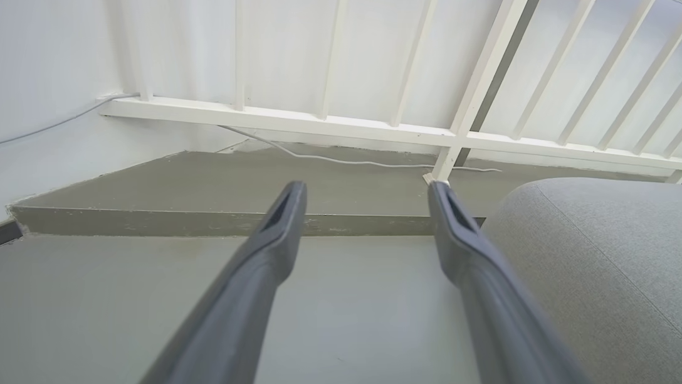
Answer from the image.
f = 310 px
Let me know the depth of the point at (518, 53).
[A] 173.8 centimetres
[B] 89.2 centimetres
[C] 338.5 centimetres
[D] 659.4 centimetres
[B] 89.2 centimetres
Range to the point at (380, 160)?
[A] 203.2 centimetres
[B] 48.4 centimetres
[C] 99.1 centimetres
[C] 99.1 centimetres
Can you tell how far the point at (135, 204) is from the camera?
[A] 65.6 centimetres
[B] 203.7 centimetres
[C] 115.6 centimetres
[A] 65.6 centimetres
